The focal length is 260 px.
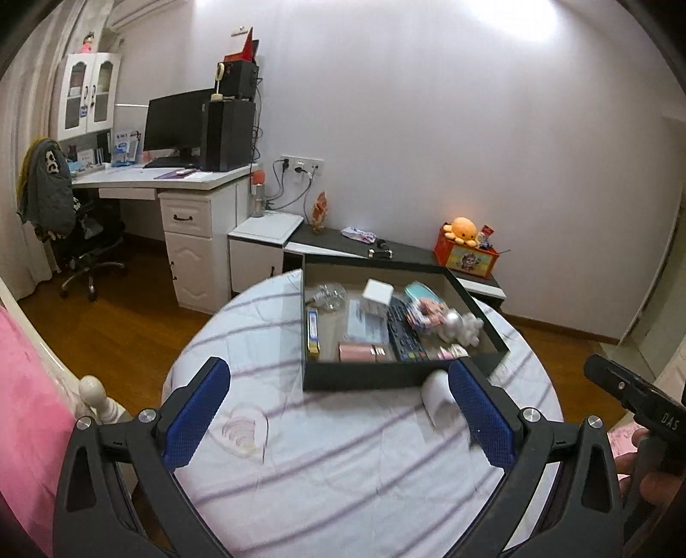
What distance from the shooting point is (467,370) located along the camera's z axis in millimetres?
94

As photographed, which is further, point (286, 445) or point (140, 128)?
point (140, 128)

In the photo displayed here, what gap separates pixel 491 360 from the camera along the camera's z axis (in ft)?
0.992

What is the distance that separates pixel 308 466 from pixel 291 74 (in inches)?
62.94

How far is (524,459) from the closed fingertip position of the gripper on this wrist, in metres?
0.100

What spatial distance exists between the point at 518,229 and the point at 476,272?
0.471 meters

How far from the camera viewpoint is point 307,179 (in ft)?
4.635

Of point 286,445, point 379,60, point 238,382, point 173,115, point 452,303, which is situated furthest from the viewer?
point 173,115

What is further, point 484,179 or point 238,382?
point 484,179

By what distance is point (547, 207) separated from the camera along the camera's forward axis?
4.085 ft

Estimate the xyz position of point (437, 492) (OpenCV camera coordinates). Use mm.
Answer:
(100, 208, 187)

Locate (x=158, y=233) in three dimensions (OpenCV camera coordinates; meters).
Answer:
(-1.411, -0.392, 1.721)

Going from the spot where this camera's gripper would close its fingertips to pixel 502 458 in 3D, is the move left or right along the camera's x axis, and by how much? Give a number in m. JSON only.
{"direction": "right", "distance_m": 0.052}

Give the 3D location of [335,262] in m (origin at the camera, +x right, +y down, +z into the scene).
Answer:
(-0.002, -0.035, 0.458)

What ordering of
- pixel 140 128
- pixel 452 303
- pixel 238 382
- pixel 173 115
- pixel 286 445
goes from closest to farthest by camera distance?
pixel 286 445
pixel 238 382
pixel 452 303
pixel 173 115
pixel 140 128

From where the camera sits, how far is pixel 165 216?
1.031 meters

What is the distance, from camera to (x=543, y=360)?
137.0cm

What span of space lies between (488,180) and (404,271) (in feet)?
3.997

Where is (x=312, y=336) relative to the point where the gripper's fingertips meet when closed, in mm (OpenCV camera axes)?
(-31, 34, 203)

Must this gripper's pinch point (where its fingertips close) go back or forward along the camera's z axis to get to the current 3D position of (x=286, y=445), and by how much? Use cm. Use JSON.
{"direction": "forward", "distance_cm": 9.0}

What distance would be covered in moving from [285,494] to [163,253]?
209.2 centimetres

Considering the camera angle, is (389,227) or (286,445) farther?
(389,227)

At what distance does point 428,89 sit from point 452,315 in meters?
1.305

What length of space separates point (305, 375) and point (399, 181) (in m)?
1.331

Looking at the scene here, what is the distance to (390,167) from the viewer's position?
1.325m

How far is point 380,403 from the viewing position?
0.282 metres

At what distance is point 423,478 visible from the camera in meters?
0.202
